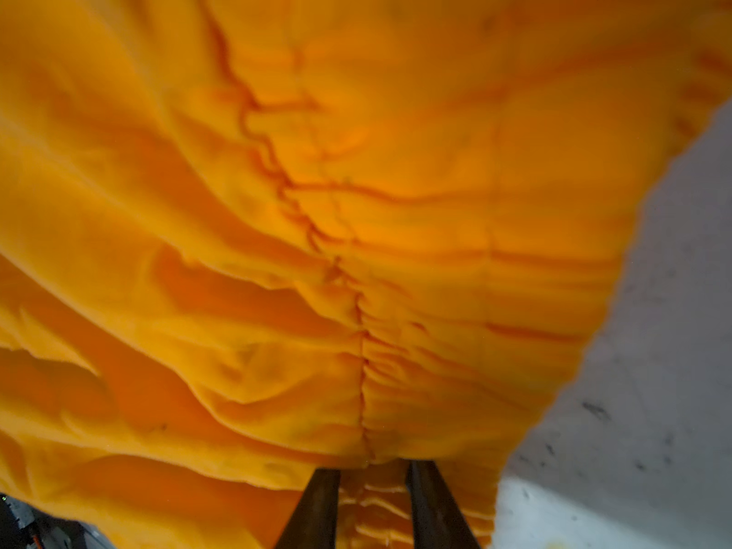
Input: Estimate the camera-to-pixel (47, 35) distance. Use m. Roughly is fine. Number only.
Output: 0.07
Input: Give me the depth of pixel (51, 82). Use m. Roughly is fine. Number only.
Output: 0.07
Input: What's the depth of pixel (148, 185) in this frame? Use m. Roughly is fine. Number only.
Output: 0.07
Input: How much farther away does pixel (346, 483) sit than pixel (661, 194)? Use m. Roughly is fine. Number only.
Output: 0.03
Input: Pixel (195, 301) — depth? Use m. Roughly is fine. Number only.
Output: 0.08
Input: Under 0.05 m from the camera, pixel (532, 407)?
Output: No
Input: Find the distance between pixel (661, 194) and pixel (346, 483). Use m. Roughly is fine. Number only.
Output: 0.11
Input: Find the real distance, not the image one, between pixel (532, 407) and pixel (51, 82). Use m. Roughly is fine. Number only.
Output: 0.14
